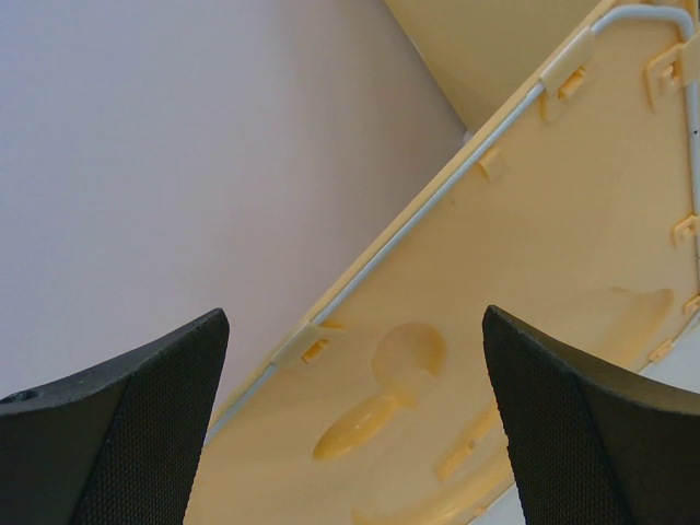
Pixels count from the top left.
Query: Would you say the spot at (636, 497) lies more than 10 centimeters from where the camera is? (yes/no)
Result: No
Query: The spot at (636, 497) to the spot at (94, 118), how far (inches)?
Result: 12.5 inches
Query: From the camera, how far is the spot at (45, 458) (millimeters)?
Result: 64 millimeters
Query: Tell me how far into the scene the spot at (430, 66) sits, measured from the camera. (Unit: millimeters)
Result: 486 millimeters
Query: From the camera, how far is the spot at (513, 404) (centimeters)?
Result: 12.0 centimeters
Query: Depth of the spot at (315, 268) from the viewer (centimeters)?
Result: 41.4 centimeters
